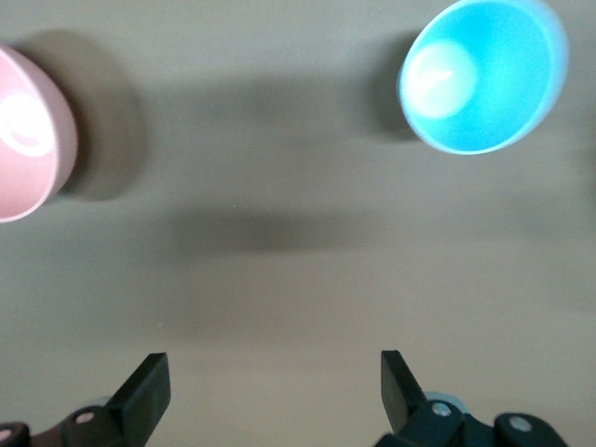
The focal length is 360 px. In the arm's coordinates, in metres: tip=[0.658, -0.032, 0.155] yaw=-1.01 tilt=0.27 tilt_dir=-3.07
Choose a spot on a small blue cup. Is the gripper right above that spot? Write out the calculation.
Small blue cup: at (481, 74)
Going straight down, the gripper lands at: (309, 228)
Error right in the image ≈ 0.119 m
Error up in the image ≈ 0.124 m
Image right, in the arm's axes = (cos(yaw), sin(yaw)) = (cos(-1.01), sin(-1.01)) = (0.532, -0.847)
Image up, in the arm's axes = (-sin(yaw), cos(yaw)) = (0.847, 0.532)
Move = error right * image right + error up * image up = 0.119 * (0.532, -0.847) + 0.124 * (0.847, 0.532) = (0.168, -0.035) m
Target = tip + move = (0.658, -0.032) + (0.168, -0.035) = (0.826, -0.067) m
Length of the move = sqrt(0.168^2 + (-0.035)^2) = 0.172 m
Lined up (within 0.02 m)? 0.172 >= 0.02, so no
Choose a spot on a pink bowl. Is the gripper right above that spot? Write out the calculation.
Pink bowl: at (23, 130)
Going straight down, the gripper lands at: (309, 228)
Error right in the image ≈ -0.240 m
Error up in the image ≈ 0.087 m
Image right, in the arm's axes = (cos(yaw), sin(yaw)) = (cos(-1.01), sin(-1.01)) = (0.532, -0.847)
Image up, in the arm's axes = (-sin(yaw), cos(yaw)) = (0.847, 0.532)
Move = error right * image right + error up * image up = -0.240 * (0.532, -0.847) + 0.087 * (0.847, 0.532) = (-0.054, 0.250) m
Target = tip + move = (0.658, -0.032) + (-0.054, 0.250) = (0.604, 0.218) m
Length of the move = sqrt((-0.054)^2 + 0.250^2) = 0.256 m
Lined up (within 0.02 m)? 0.256 >= 0.02, so no
